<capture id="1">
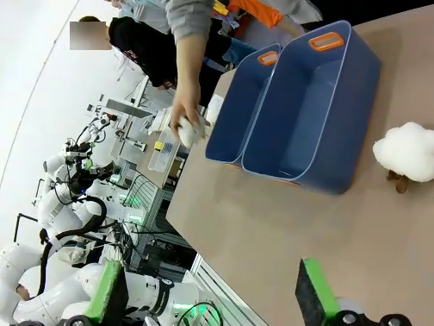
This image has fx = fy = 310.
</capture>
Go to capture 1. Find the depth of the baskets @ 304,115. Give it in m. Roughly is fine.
Looks like 0.60 meters.

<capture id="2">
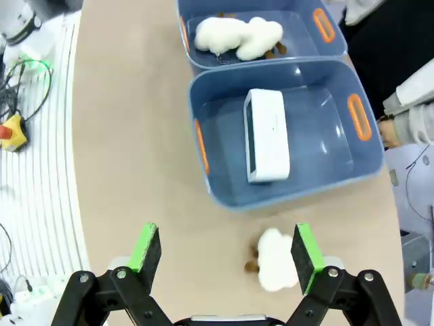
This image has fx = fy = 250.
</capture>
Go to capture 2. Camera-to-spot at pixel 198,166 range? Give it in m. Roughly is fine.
Approximately 0.40 meters.

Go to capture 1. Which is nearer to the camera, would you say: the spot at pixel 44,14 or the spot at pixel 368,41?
I'd say the spot at pixel 368,41.

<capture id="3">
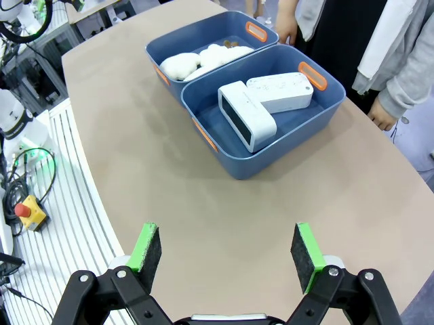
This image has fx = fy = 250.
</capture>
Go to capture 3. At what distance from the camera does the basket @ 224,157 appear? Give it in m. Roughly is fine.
Approximately 0.39 meters.

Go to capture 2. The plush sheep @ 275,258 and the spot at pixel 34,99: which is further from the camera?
The spot at pixel 34,99, by depth.

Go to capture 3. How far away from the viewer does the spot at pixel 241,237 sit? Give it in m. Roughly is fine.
I'd say 0.40 meters.

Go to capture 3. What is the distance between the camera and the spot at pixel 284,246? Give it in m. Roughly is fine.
0.39 meters or so.

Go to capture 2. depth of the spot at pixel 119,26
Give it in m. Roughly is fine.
It's about 0.45 meters away.

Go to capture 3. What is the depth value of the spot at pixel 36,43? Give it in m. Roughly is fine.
Close to 1.21 meters.

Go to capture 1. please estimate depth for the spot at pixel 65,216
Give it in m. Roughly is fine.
The spot at pixel 65,216 sits about 0.99 meters away.

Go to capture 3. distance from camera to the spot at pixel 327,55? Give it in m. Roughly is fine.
Roughly 0.58 meters.

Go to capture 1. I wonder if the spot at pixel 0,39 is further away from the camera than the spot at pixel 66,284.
Yes

